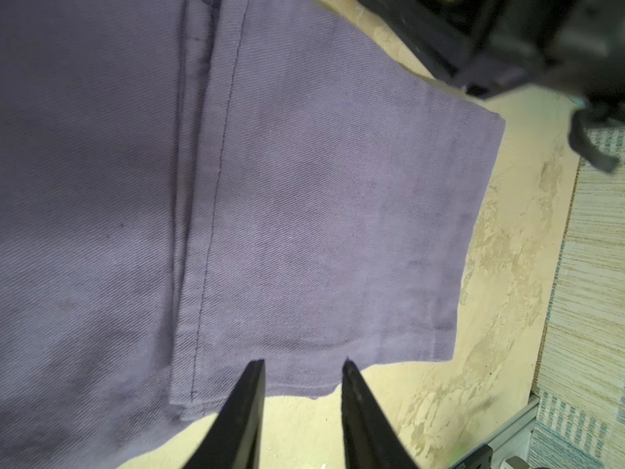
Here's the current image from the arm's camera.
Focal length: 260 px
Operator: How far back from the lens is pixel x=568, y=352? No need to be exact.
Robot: 55 cm
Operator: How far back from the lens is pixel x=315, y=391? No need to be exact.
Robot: 22 cm
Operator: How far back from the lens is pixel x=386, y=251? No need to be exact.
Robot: 23 cm
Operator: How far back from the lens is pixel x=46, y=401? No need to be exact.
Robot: 12 cm
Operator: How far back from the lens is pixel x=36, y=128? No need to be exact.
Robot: 11 cm
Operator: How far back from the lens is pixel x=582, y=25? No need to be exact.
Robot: 8 cm
